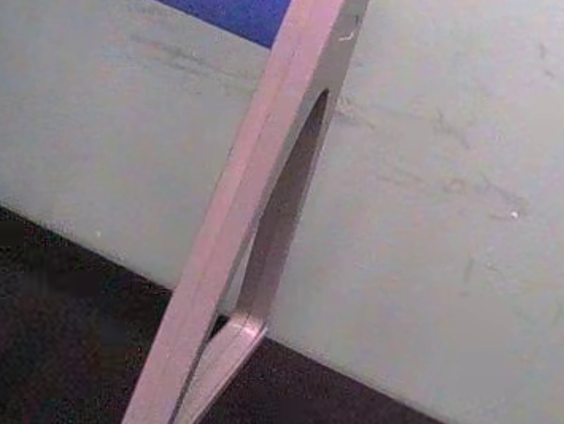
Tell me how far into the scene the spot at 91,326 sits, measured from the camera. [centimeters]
39.4 cm

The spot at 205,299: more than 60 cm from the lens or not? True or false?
false

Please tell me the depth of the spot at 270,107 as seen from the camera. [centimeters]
26.8 cm

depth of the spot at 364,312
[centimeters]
42.8 cm

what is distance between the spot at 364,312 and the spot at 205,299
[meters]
0.178 m

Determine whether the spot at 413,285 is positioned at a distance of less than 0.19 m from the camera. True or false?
false

